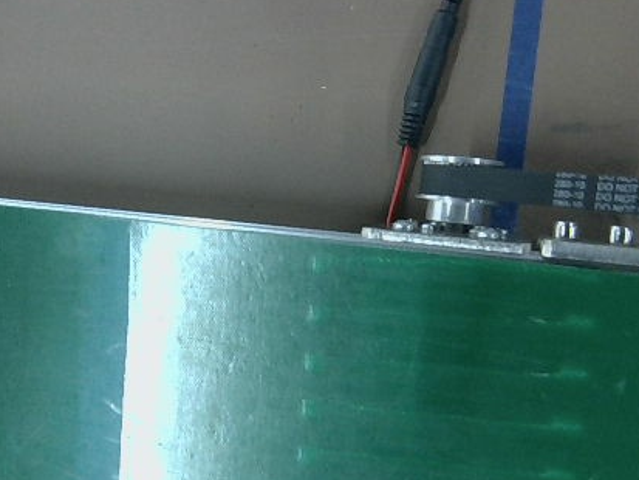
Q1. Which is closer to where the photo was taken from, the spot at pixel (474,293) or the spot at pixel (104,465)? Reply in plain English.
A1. Out of the spot at pixel (474,293) and the spot at pixel (104,465), closest to the camera is the spot at pixel (474,293).

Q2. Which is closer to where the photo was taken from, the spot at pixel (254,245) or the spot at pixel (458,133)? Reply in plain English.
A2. Out of the spot at pixel (254,245) and the spot at pixel (458,133), closest to the camera is the spot at pixel (254,245).

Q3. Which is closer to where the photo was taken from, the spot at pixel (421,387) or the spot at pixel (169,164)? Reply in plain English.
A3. Out of the spot at pixel (421,387) and the spot at pixel (169,164), closest to the camera is the spot at pixel (421,387).

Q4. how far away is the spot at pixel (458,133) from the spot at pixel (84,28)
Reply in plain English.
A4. The vector from the spot at pixel (84,28) to the spot at pixel (458,133) has a length of 6.5 inches.

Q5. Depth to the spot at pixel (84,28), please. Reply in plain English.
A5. The spot at pixel (84,28) is at a depth of 12.0 inches.

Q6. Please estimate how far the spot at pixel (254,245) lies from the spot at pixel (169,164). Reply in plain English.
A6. The 3D distance between the spot at pixel (254,245) and the spot at pixel (169,164) comes to 3.7 inches.

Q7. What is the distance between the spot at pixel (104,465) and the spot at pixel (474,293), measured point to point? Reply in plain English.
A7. The real-world distance between the spot at pixel (104,465) and the spot at pixel (474,293) is approximately 5.3 inches.

